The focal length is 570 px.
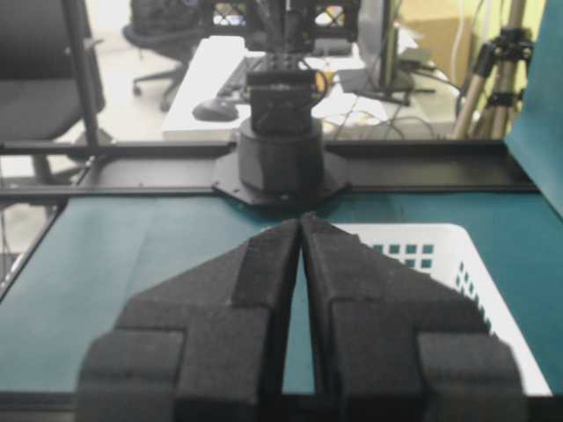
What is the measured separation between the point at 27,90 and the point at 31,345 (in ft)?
4.904

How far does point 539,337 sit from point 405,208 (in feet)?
0.853

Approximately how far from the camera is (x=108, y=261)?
64.9cm

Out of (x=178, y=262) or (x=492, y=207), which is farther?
(x=492, y=207)

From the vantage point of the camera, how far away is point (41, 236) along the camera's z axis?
0.691m

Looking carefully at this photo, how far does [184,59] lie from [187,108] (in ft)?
7.482

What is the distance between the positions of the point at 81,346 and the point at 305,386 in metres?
0.212

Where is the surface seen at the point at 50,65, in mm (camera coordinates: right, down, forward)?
(-745, -504, 1872)

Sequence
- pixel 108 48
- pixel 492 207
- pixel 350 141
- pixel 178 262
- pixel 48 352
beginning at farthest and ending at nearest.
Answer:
pixel 108 48 → pixel 350 141 → pixel 492 207 → pixel 178 262 → pixel 48 352

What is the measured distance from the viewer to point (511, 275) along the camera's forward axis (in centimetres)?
63.2

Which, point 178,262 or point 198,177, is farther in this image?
point 198,177

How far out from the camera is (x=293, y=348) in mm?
528

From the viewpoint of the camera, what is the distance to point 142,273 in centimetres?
63.0

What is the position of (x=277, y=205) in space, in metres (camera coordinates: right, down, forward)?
(-0.001, -0.018, 0.729)

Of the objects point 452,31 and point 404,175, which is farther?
point 452,31

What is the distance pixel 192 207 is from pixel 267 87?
0.188m

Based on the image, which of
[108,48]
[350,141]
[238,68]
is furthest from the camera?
[108,48]

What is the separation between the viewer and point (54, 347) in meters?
0.529

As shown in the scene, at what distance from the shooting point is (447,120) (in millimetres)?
1123

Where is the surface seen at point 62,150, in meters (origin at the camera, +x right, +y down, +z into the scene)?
(-0.342, -0.109, 0.908)

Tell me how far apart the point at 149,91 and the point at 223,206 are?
2553mm

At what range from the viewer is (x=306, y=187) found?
75.0 centimetres

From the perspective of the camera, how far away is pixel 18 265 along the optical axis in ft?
2.095
